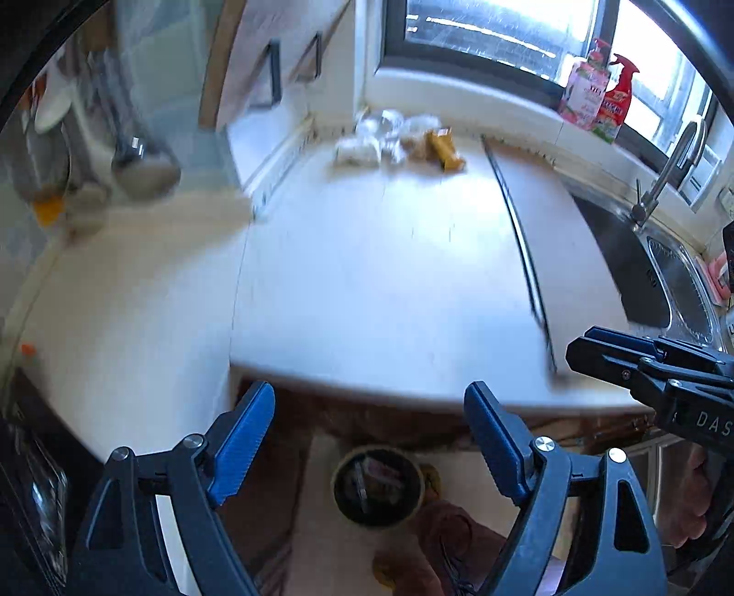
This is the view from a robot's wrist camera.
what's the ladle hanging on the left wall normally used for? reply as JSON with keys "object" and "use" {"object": "ladle", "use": "scooping and serving soup or other liquids"}
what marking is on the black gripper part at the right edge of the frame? white letters, "DAS" visible
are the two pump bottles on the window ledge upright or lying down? upright
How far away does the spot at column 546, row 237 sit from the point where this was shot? 12.9 inches
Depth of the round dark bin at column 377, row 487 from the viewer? 27.3 inches
